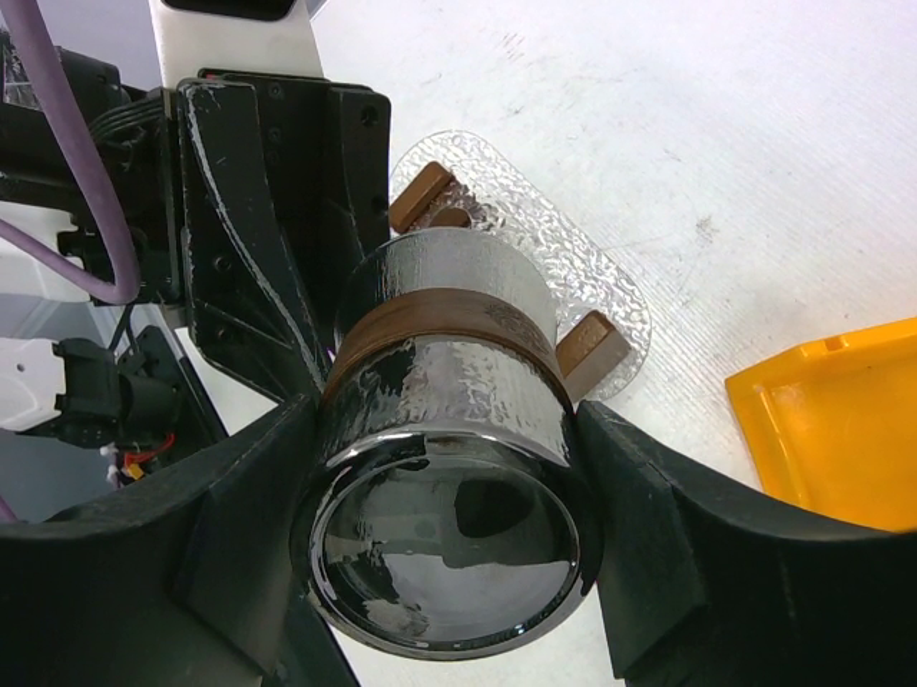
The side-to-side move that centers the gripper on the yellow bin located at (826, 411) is 23.7 cm right.
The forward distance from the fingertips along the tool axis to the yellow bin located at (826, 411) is 11.2 cm.
